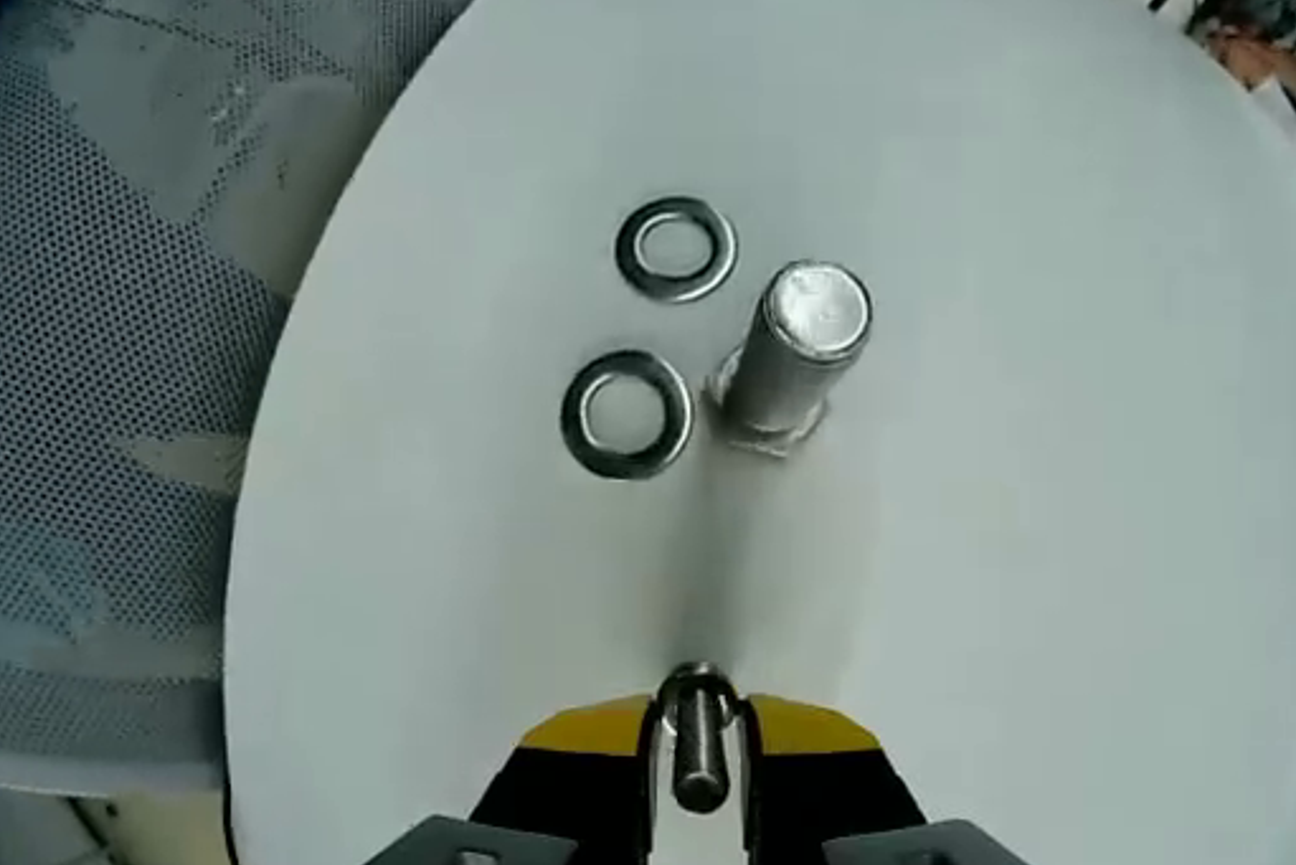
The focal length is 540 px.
Input: how wide the small washer at [640, 366] is?
Output: Around 37 mm, I'd say.
Input: Straight-line distance, the shiny metal washer at [701, 282] to the small washer at [640, 366]?
Output: I'd say 31 mm.
